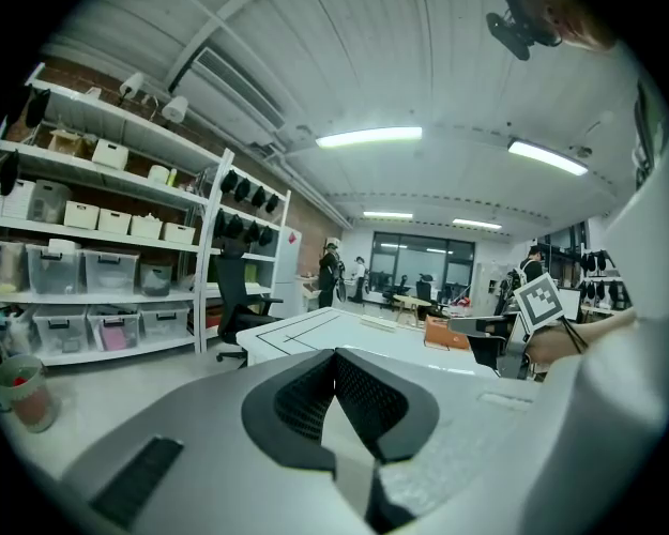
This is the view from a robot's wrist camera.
distance from camera to the surface at (429,262)? Measure in feet. A rough figure will do. Don't use digits.
Answer: Fifteen feet
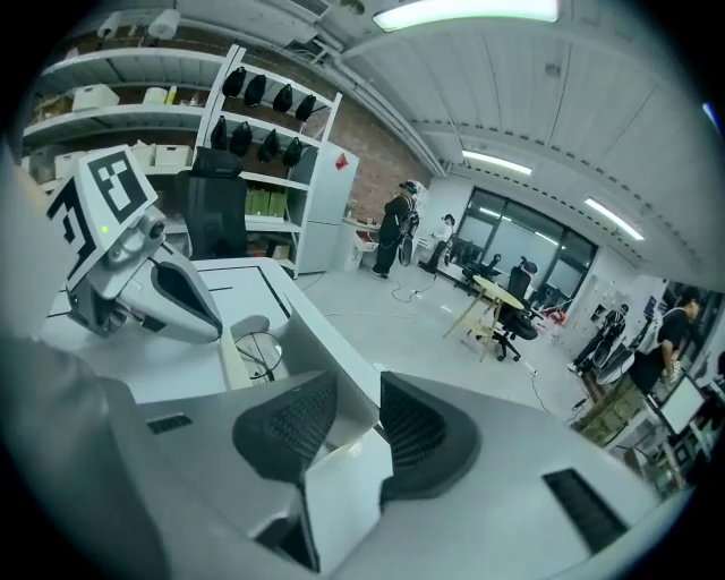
distance from camera to the surface at (472,153)? Measure in feet. A rough figure will do. Don't use digits.
Answer: Seven feet
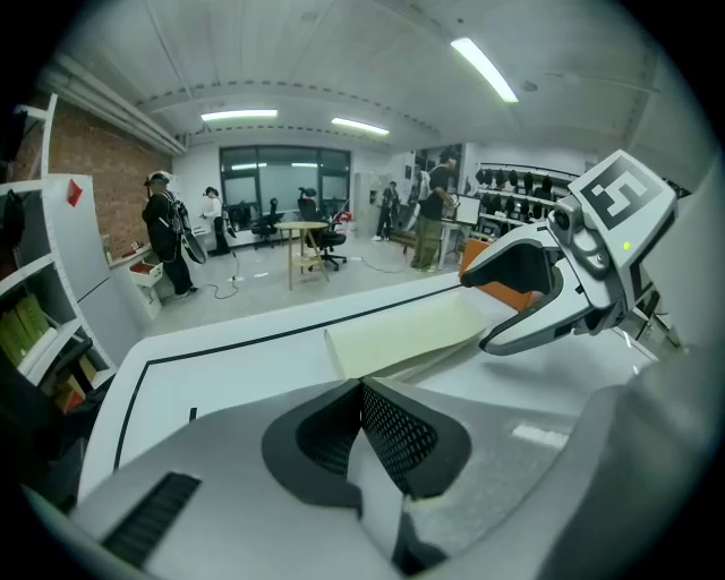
distance from camera to the surface at (327,199)? Measure in feet. A rough figure will do. Don't use digits.
Answer: Fifteen feet
